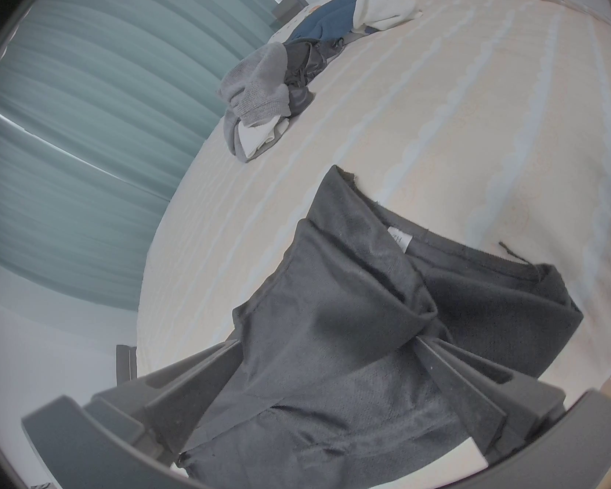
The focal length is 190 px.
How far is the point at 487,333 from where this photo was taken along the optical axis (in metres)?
0.066

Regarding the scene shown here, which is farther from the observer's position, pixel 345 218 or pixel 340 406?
pixel 345 218

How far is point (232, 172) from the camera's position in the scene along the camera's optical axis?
0.397 meters

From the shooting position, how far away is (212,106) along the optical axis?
113.0 centimetres

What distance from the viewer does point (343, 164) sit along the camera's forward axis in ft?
0.616

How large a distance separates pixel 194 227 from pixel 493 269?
0.560m

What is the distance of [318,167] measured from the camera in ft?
0.694

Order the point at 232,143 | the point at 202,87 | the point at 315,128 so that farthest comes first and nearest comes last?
the point at 202,87 > the point at 232,143 > the point at 315,128

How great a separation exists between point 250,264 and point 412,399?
0.698 feet

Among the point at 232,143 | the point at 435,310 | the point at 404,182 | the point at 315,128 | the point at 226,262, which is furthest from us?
the point at 232,143

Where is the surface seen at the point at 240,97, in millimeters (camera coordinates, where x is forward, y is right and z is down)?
(284, -121, -262)

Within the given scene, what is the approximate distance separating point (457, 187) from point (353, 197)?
0.080 metres

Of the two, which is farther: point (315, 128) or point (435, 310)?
point (315, 128)

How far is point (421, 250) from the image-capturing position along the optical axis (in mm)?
113

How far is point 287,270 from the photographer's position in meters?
0.181

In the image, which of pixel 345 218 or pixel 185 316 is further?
pixel 185 316

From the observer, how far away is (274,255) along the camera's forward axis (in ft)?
0.690

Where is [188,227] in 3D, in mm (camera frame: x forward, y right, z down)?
(508, -339, -48)

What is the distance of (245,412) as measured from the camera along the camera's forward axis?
15.3 centimetres

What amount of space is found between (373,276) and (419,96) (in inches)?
7.74

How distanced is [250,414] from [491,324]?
21.6 cm

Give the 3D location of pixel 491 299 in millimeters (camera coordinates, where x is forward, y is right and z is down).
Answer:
(71, 98, 29)

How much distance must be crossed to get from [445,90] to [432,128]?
0.206ft
